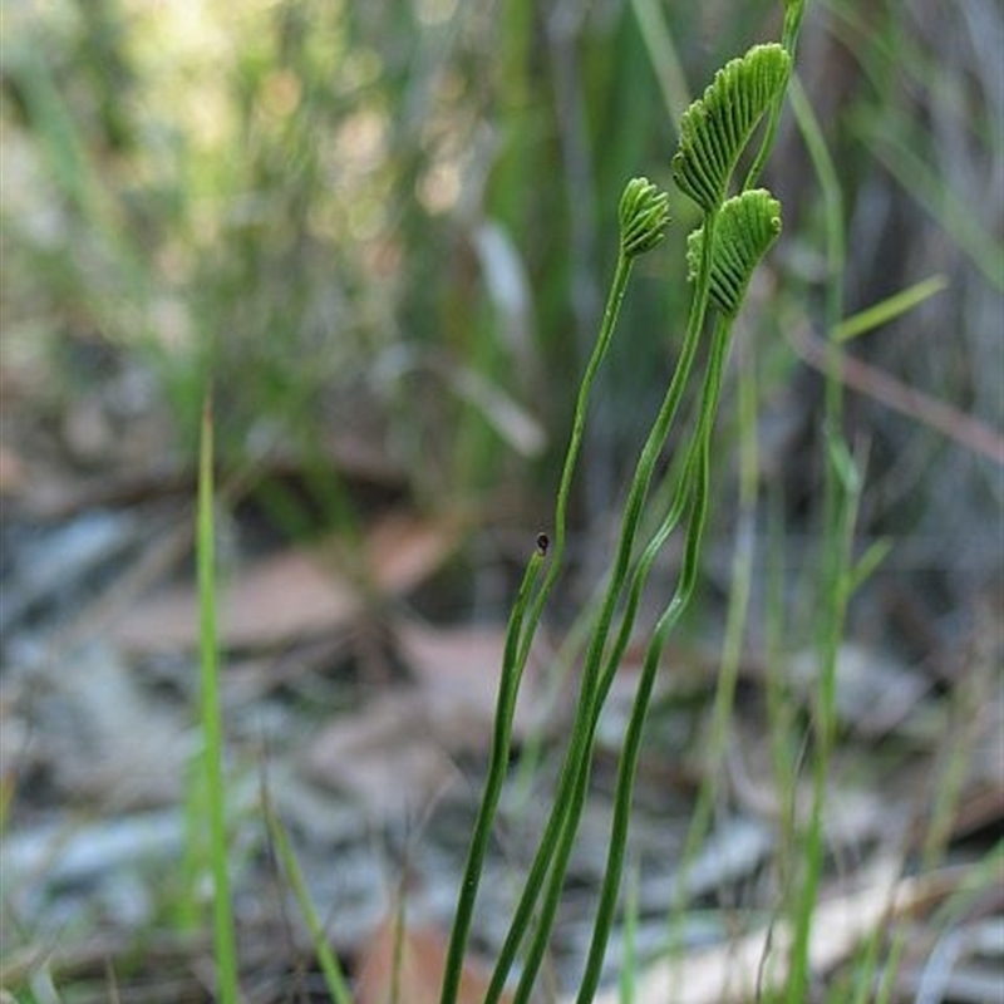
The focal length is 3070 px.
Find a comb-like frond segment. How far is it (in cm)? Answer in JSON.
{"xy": [726, 122], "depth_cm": 42.9}
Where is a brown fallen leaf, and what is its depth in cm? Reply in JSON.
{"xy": [293, 592], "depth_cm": 91.2}
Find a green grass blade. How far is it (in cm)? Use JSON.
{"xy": [890, 308], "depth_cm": 61.1}
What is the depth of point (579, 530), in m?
0.959
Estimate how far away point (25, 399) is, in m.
1.098
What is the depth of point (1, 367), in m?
1.139
